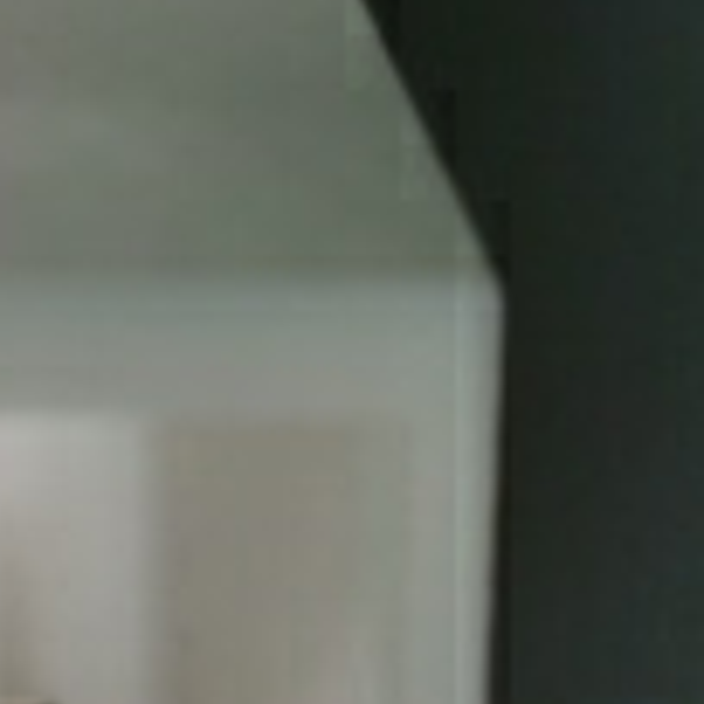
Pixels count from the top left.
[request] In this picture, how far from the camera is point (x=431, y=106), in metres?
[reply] 0.180 metres
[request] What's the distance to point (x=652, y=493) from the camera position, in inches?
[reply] 7.8 inches
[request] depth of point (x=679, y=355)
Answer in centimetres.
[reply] 19.3 centimetres
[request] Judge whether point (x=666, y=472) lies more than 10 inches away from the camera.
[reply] nope
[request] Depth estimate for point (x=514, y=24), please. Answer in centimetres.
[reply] 17.9 centimetres
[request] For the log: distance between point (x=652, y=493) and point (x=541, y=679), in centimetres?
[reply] 2.7 centimetres
